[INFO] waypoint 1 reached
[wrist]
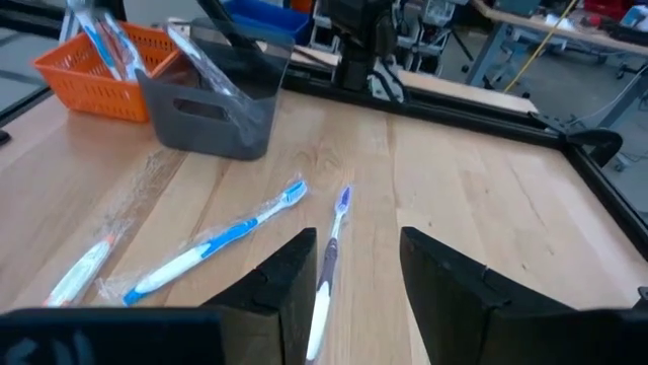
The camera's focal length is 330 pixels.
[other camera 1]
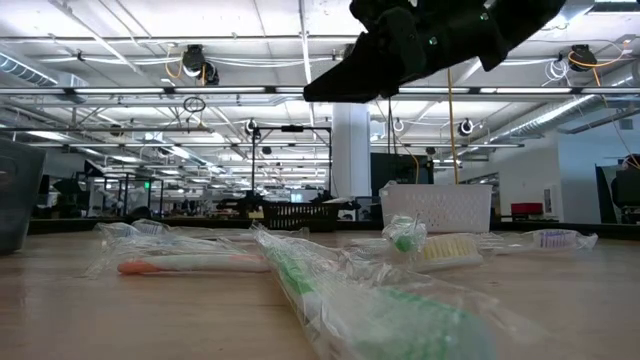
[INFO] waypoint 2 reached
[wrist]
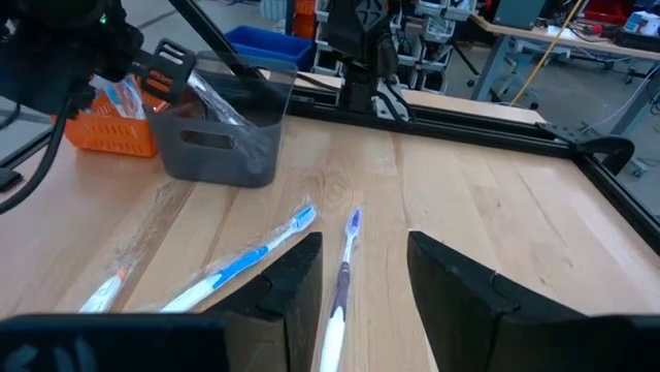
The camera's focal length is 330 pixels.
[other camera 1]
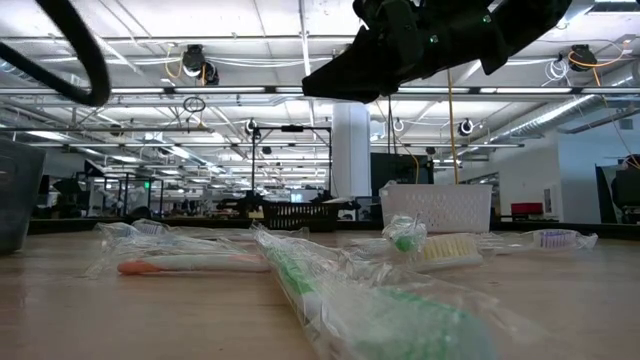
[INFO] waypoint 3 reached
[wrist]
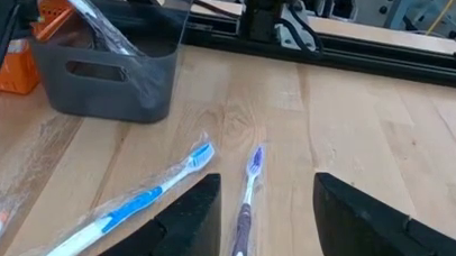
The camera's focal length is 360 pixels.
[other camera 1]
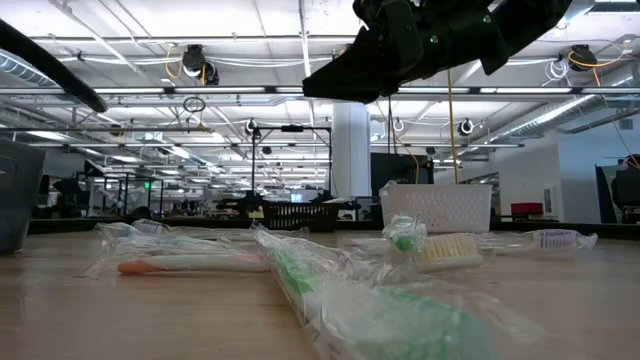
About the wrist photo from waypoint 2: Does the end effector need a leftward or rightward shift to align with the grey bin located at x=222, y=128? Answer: left
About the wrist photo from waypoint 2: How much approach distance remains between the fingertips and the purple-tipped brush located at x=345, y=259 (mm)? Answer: 173 millimeters
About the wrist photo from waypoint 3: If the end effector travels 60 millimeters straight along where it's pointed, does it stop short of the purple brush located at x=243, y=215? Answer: yes
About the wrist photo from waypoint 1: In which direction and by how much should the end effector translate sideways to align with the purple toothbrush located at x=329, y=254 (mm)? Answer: left 9 millimeters
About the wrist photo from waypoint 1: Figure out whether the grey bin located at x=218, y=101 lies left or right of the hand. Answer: left
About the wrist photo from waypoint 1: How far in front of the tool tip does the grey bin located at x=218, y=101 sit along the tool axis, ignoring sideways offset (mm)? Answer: 222 millimeters
